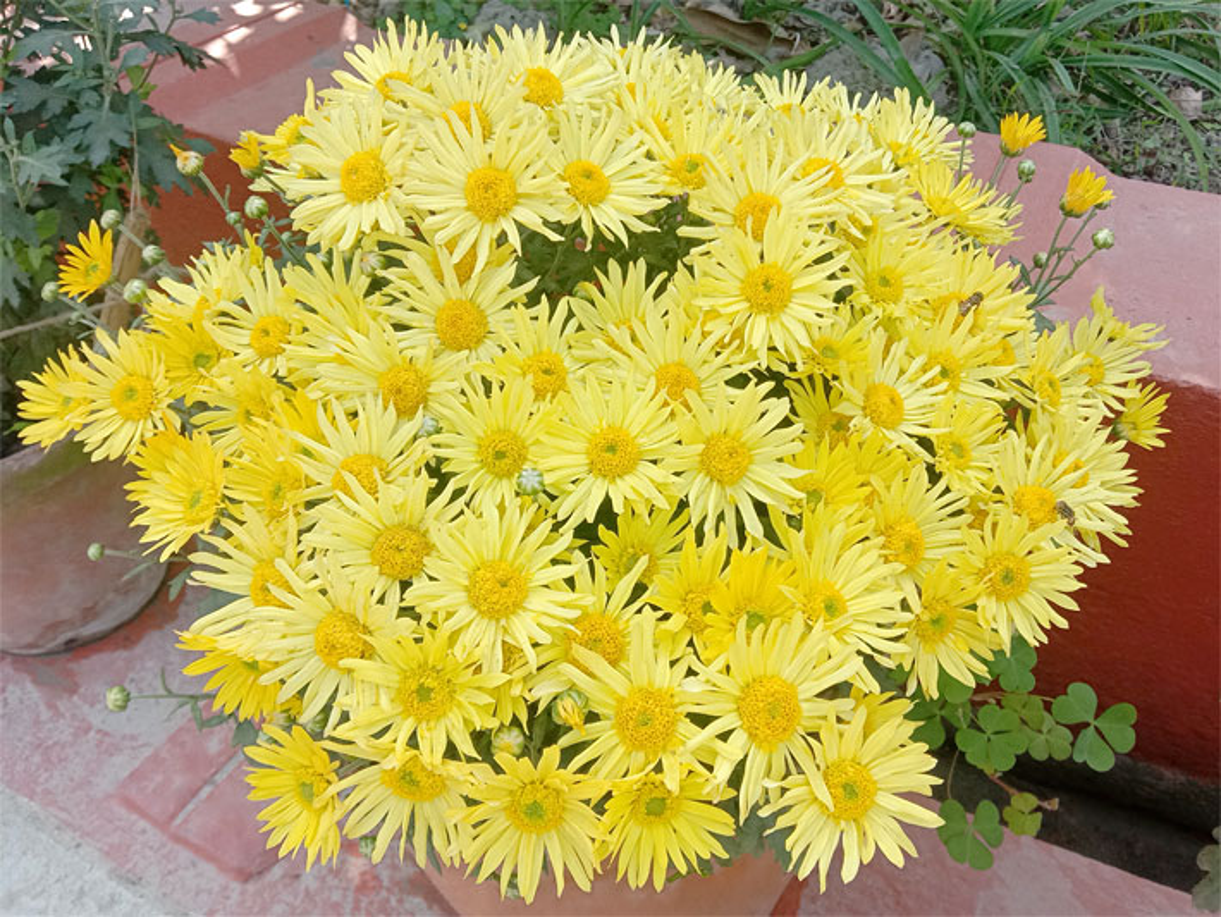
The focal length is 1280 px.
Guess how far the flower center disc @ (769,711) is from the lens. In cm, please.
~30.5 centimetres
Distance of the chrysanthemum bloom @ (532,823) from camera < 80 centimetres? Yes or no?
Yes
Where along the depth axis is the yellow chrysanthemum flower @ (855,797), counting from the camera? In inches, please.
~12.2 inches
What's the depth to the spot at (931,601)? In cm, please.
~33.7 centimetres
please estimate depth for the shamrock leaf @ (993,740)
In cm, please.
~46.6 centimetres
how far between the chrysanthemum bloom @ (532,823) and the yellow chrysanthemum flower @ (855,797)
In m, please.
~0.078 metres
